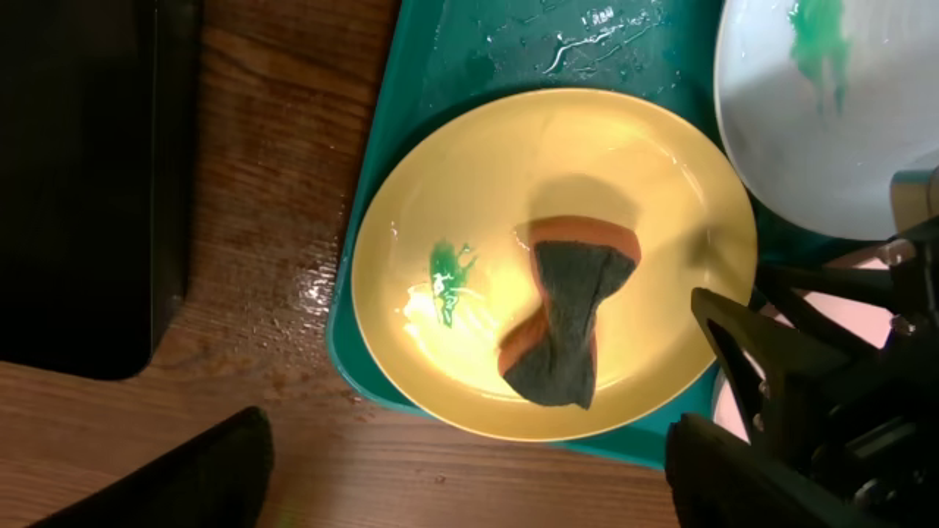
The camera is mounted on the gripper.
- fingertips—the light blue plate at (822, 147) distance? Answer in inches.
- about 8.5 inches
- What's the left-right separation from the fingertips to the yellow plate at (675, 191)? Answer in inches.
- right: 3.7 inches
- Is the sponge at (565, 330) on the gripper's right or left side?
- right
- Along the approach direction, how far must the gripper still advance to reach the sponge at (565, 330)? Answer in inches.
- about 4.4 inches
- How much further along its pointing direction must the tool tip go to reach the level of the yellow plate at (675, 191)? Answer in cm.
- about 14.1 centimetres
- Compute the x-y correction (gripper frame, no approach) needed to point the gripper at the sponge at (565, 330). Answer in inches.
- right: 1.7 inches, down: 2.0 inches
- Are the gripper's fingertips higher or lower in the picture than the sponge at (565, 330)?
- lower
